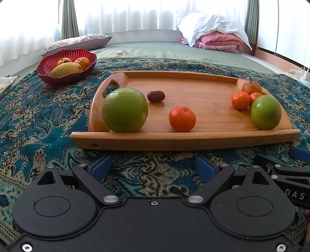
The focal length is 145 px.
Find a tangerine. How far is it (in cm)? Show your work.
Pixel: (182, 118)
Edge pixels: (168, 119), (196, 119)
Apparent size = 196 - 168 = 28 px
True size ≈ 3.6 cm
Distance = focal length × true size / apparent size = 145 × 3.6 / 28 = 18.6 cm
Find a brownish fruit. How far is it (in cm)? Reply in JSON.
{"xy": [252, 87], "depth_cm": 25.1}
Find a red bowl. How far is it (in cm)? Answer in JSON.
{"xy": [65, 77], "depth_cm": 34.2}
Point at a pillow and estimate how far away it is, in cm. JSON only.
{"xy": [77, 43], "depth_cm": 100.1}
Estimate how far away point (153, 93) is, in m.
0.247
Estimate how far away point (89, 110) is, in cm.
23.9
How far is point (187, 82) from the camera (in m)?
0.345
